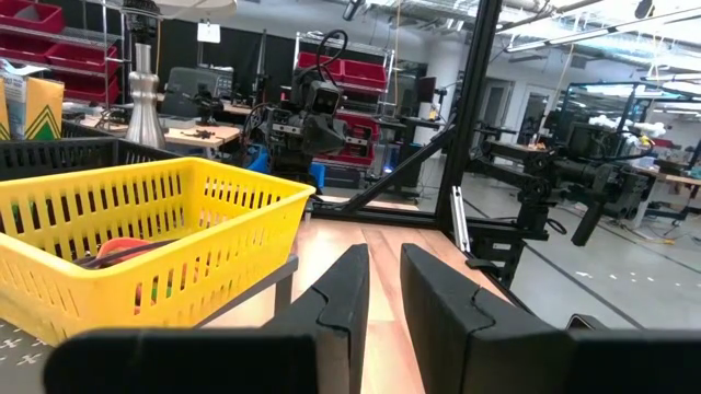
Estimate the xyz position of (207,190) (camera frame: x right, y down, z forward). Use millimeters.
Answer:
(-111, -7, 269)

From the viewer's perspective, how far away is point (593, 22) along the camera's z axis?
4577 millimetres

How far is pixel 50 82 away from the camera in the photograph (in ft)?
0.936

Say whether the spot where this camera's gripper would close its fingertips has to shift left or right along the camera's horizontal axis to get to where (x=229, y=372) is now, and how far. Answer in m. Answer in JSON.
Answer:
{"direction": "left", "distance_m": 0.023}

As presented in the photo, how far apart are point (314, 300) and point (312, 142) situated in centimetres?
51.0

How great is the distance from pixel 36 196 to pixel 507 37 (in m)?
5.742

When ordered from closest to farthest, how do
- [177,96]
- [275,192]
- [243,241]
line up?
[243,241] < [275,192] < [177,96]

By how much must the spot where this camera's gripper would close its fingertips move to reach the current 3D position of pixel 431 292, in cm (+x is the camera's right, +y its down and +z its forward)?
(0.6, 0.1, -3.4)

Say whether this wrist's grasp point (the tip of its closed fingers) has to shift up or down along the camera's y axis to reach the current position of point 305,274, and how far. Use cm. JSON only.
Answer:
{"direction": "down", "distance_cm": 9.1}

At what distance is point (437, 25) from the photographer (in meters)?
4.899

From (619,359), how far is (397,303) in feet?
1.548

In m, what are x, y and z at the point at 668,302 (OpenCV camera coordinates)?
(2.336, 0.760, 2.601)

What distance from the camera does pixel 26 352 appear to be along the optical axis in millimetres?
148

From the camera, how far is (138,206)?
9.21 inches

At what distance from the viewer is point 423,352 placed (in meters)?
0.082

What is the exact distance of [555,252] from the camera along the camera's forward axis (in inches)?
130.93

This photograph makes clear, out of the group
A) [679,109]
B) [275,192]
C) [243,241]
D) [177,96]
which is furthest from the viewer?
[679,109]

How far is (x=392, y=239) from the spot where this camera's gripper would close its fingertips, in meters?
0.619

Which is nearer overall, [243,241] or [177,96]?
[243,241]

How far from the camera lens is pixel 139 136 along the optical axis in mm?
533

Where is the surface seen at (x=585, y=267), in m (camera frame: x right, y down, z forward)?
(2.015, 0.586, 3.054)

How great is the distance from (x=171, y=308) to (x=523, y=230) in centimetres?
86.4

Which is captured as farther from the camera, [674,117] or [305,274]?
[674,117]

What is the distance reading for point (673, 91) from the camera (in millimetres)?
4280

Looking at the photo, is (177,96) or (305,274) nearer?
(305,274)

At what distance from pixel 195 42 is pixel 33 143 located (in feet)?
15.086

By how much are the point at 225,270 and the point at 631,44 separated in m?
5.962
